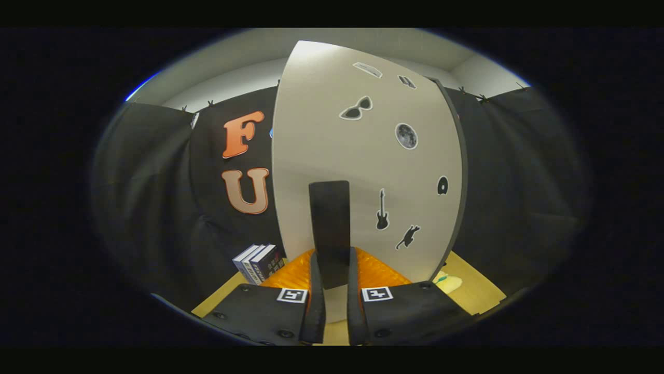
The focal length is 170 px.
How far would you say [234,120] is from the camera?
787mm

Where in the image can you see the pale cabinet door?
(363, 166)

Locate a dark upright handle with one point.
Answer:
(329,228)

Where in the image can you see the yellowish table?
(477, 291)

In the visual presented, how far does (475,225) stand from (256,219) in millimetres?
1327

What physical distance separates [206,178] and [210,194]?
11.6cm

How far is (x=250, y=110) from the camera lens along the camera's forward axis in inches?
30.76

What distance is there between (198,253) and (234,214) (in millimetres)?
434

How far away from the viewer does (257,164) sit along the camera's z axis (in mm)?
804

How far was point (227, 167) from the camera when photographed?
2.685 feet

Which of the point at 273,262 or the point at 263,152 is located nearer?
the point at 273,262

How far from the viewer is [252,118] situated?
0.783m

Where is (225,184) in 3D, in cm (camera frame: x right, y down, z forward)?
(-63.1, -6.0, 83.0)

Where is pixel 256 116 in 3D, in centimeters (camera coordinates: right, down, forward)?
(-44.2, -49.3, 78.2)

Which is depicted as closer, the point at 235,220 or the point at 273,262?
the point at 273,262

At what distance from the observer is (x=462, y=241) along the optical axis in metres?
0.824

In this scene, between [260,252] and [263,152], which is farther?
[263,152]

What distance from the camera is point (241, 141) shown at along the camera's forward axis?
2.616 feet

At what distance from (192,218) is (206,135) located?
0.613 meters

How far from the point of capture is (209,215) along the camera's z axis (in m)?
0.849
